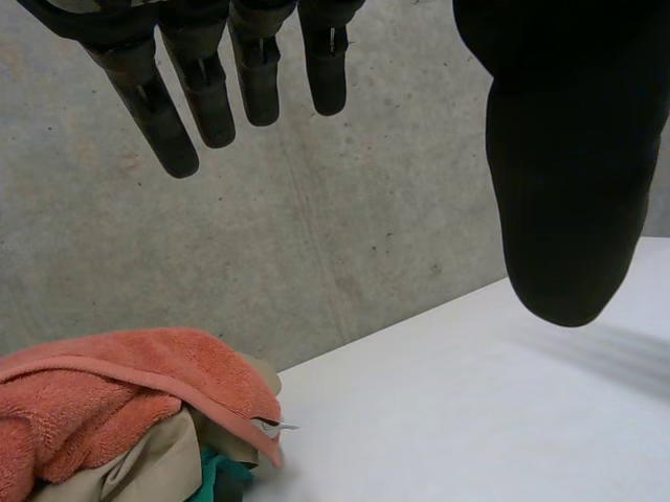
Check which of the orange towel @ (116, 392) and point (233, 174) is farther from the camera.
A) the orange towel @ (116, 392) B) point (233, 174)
B

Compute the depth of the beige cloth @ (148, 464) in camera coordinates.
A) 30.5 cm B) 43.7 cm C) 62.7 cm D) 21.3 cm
A

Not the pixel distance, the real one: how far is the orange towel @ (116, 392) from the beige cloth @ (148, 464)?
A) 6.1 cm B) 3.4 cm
A

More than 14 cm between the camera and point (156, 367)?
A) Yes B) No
A

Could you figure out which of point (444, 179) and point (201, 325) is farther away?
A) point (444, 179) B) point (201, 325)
A

